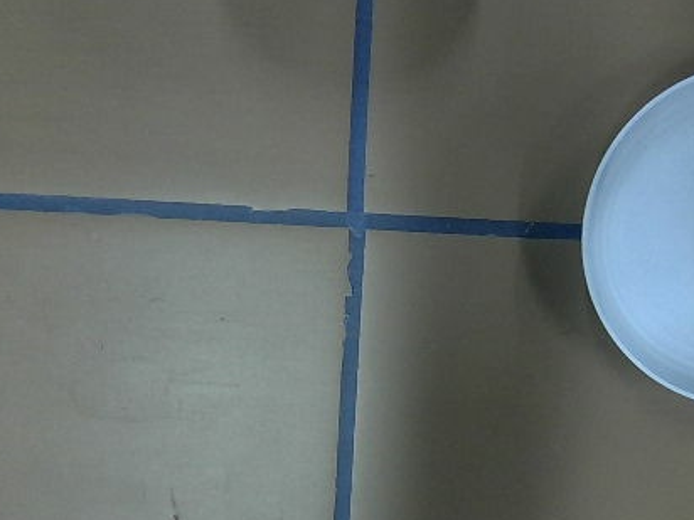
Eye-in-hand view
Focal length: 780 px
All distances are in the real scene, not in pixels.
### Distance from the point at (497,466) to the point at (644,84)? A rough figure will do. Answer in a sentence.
The point at (644,84) and the point at (497,466) are 10 inches apart.

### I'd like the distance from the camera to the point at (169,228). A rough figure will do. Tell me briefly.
The point at (169,228) sits 19 inches from the camera.

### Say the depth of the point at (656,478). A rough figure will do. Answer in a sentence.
In camera coordinates, the point at (656,478) has a depth of 19 inches.

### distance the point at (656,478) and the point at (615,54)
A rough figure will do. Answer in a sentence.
The segment joining the point at (656,478) and the point at (615,54) has a length of 10 inches.

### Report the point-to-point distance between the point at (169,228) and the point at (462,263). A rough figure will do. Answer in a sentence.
The Euclidean distance from the point at (169,228) to the point at (462,263) measures 7 inches.

